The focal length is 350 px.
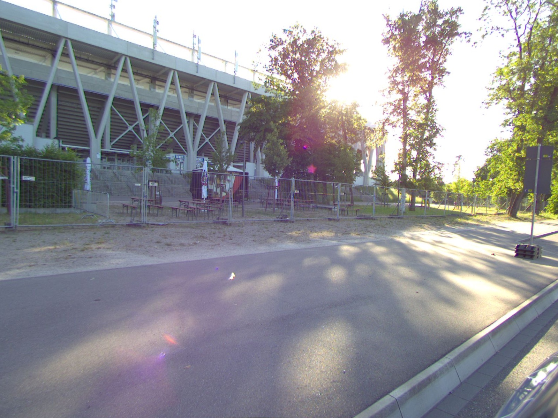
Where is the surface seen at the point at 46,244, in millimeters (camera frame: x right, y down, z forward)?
(-5026, 745, 7208)

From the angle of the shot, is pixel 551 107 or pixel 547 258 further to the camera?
pixel 551 107

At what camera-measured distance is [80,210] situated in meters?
15.0

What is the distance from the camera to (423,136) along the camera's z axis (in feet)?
114

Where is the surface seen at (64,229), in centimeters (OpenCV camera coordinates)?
(-622, 56, 971)

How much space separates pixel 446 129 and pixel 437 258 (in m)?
29.9

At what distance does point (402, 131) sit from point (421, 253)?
29.9 m

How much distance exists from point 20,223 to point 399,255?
11.3 meters

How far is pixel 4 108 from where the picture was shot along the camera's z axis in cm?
1181

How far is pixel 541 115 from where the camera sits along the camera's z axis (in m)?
28.9

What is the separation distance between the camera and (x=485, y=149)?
77.6 meters

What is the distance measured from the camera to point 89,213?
42.8 feet

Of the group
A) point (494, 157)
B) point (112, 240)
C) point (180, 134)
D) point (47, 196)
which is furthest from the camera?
point (494, 157)

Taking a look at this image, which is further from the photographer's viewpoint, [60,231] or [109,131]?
[109,131]

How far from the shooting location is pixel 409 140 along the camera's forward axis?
3739 centimetres

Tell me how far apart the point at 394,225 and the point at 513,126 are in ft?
81.7

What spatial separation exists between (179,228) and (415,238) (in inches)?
319

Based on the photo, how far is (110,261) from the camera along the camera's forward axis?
611 centimetres

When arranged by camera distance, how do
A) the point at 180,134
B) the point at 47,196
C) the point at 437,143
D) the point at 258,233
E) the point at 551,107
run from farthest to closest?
the point at 180,134
the point at 437,143
the point at 551,107
the point at 47,196
the point at 258,233

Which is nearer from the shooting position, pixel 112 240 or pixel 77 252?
pixel 77 252

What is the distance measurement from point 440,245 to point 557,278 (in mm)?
4177

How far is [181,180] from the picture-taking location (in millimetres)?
52615

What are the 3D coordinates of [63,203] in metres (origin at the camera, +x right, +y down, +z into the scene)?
(-9.50, -0.24, 14.78)
